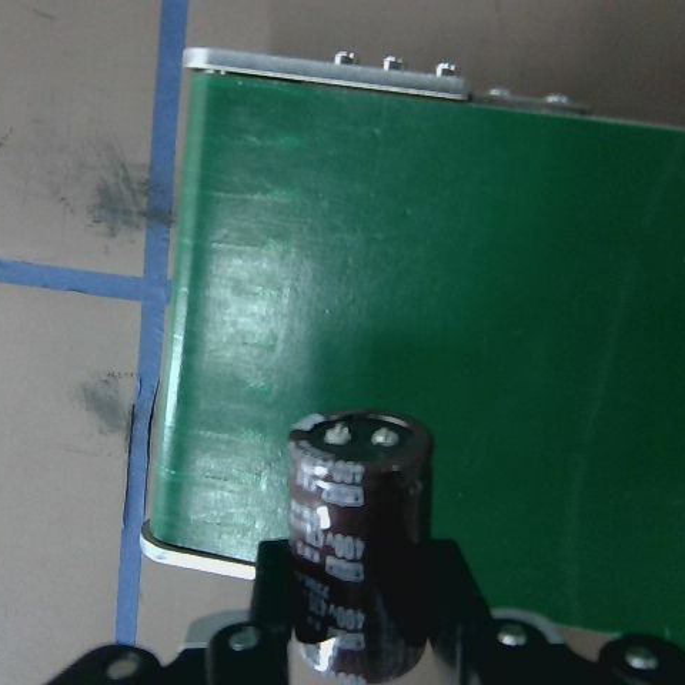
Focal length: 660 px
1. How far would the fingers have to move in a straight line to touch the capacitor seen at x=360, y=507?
approx. 4.0 cm
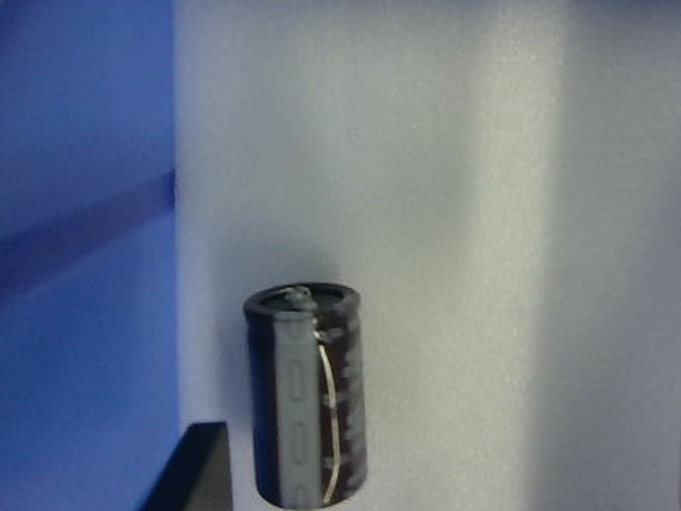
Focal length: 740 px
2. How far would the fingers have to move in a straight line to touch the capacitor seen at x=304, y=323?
approx. 5.6 cm
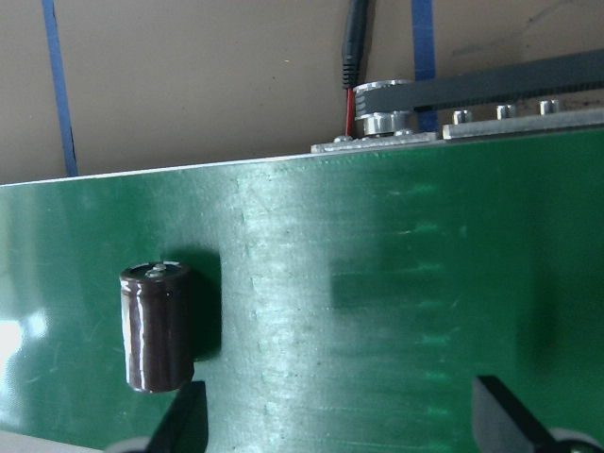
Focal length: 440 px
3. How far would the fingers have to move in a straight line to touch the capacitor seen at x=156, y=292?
approx. 8.6 cm
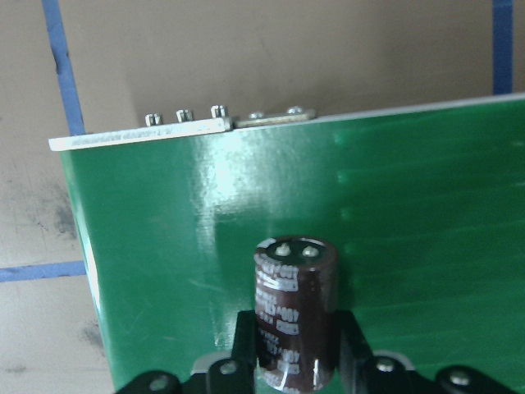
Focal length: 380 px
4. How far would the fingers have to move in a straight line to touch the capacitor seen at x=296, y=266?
approx. 4.4 cm
